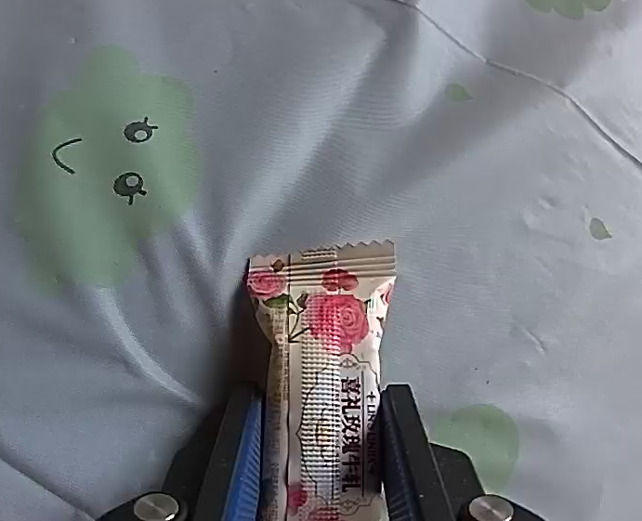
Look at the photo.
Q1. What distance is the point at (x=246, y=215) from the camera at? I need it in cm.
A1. Around 13.4 centimetres

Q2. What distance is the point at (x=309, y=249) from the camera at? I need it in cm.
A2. Around 13.5 centimetres

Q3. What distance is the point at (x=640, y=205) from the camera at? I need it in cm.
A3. Around 16.5 centimetres

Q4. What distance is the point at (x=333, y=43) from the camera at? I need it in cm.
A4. Around 15.7 centimetres

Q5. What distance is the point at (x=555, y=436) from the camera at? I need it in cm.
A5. Around 13.3 centimetres

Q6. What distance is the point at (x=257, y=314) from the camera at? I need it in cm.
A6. Around 12.2 centimetres

